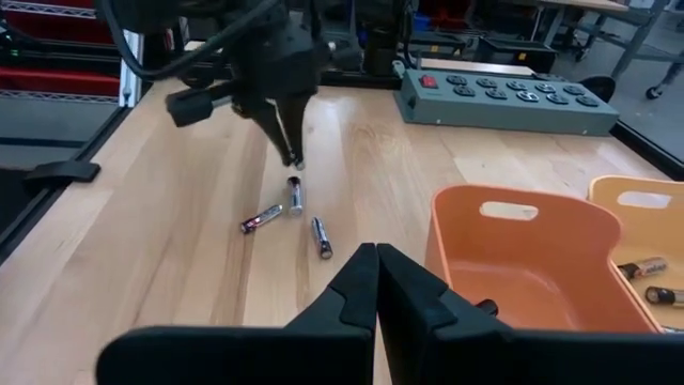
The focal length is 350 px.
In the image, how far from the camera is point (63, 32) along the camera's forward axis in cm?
125.7

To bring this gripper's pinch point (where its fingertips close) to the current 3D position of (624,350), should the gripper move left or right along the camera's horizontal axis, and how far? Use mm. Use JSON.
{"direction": "right", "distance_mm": 18}

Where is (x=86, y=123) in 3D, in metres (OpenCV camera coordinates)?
(-1.241, -0.341, 1.648)

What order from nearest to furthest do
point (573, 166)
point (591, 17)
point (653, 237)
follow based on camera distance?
1. point (653, 237)
2. point (573, 166)
3. point (591, 17)

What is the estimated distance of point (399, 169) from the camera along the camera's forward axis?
1.350 ft

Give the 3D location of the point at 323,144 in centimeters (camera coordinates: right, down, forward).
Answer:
(-2.6, -6.2, 43.7)

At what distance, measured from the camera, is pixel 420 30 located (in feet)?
7.62

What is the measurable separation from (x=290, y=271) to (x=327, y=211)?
0.08m

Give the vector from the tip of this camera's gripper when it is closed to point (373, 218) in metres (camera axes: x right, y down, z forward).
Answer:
(0.018, 0.005, 0.232)

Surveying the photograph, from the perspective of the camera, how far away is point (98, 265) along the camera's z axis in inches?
10.50

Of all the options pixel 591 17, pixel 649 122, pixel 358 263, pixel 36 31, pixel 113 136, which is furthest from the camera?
pixel 591 17

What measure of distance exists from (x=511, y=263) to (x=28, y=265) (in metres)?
0.39

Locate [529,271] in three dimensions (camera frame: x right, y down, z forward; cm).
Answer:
(16.0, 6.6, 29.6)

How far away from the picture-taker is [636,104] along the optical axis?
2870 millimetres

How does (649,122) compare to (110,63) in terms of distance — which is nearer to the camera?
(110,63)

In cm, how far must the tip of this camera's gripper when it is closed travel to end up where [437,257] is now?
11.7

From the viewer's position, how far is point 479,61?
7.248ft

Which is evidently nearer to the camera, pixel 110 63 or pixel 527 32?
pixel 110 63

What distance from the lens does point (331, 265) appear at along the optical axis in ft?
0.95

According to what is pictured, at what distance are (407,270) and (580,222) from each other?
24.3 centimetres

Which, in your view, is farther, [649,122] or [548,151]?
[649,122]

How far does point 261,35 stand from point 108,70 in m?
0.42

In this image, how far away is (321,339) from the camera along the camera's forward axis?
3.5 centimetres

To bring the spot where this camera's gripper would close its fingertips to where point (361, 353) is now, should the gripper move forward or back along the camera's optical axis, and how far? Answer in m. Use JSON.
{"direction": "back", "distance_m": 0.074}

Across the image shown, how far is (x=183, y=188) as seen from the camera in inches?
13.61

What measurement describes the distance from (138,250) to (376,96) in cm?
41.6

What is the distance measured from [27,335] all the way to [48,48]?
50.0cm
